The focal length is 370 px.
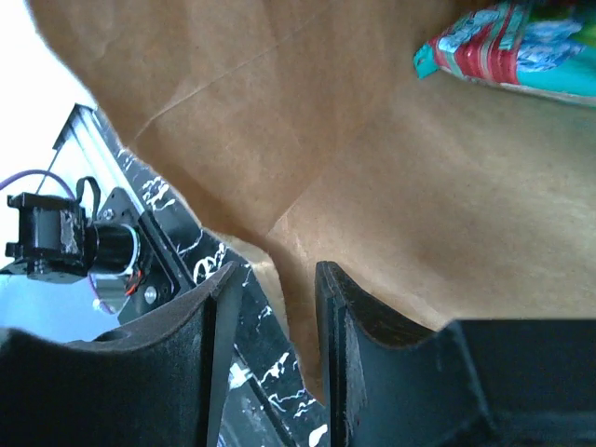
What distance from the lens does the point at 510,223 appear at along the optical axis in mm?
258

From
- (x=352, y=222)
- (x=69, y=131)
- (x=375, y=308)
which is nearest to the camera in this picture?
(x=375, y=308)

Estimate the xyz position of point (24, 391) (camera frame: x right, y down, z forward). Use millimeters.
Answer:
(-25, 15, 32)

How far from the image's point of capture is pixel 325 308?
0.394ft

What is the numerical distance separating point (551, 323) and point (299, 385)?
1.007 ft

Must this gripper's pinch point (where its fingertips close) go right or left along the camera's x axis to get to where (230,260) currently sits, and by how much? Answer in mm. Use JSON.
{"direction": "left", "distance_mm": 62}

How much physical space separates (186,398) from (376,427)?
0.120 feet

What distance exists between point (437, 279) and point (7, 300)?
757mm

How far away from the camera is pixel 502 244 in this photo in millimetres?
257

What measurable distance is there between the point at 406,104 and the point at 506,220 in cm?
11.9

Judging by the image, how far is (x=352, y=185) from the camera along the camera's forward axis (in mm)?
308

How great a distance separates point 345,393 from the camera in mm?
84

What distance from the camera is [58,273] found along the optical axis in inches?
14.40

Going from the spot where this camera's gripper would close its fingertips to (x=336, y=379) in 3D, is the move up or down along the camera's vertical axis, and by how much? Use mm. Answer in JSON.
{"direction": "down", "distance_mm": 23}

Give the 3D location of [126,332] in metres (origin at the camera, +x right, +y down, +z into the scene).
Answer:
(-0.035, 0.022, 0.074)

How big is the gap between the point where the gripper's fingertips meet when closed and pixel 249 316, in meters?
0.220

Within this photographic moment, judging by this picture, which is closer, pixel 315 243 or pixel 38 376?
pixel 38 376

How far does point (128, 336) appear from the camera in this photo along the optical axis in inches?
2.79

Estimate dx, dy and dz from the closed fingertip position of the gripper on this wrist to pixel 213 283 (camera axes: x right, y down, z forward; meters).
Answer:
(-0.018, 0.001, -0.036)

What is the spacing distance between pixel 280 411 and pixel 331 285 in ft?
0.832

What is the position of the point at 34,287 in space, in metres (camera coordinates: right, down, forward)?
(-0.447, 0.102, 0.614)

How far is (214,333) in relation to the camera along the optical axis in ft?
0.316

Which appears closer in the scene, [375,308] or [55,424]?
[55,424]

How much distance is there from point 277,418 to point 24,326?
0.532 metres

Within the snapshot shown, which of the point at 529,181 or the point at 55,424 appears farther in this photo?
the point at 529,181

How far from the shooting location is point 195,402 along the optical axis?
0.078 metres

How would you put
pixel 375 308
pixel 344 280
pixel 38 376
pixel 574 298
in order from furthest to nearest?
pixel 574 298, pixel 344 280, pixel 375 308, pixel 38 376
